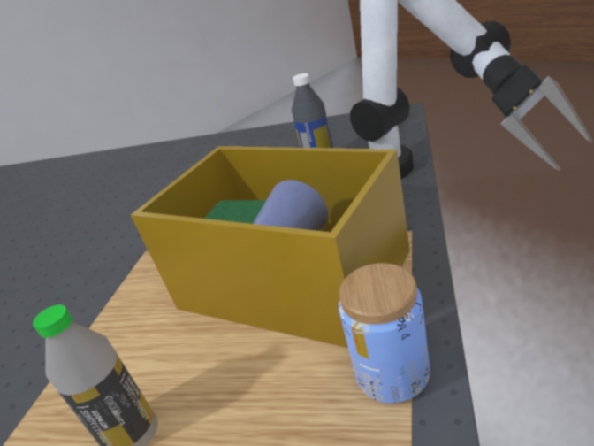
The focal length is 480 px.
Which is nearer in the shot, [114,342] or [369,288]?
[369,288]

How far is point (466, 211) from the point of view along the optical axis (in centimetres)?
202.6

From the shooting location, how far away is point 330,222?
75.1 cm

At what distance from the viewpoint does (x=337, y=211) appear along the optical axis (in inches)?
28.80

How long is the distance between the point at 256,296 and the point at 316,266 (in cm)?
12.0

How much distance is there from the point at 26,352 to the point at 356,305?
1.782 ft

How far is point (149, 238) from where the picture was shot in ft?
2.157

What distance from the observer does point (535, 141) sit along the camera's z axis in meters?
0.720

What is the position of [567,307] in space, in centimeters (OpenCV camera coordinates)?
(85.1, 26.5, 147.3)

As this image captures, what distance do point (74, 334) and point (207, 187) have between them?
1.090 ft

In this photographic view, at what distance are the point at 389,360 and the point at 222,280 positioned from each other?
0.842ft

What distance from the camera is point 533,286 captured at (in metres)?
1.581

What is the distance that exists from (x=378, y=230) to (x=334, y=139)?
0.571m

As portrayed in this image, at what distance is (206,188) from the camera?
0.754 metres

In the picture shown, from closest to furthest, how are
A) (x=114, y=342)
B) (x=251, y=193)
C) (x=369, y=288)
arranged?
(x=369, y=288), (x=114, y=342), (x=251, y=193)

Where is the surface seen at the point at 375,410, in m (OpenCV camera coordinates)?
(0.084, 0.199, 0.511)

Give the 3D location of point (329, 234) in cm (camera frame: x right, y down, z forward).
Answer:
(3.4, 1.2, 50.3)

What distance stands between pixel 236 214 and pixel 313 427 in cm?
30.9

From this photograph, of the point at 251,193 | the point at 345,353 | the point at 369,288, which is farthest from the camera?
the point at 251,193

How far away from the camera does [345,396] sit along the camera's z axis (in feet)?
1.756

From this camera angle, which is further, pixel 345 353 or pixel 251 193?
pixel 251 193

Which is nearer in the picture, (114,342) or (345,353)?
(345,353)

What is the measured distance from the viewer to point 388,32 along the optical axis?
76.6cm
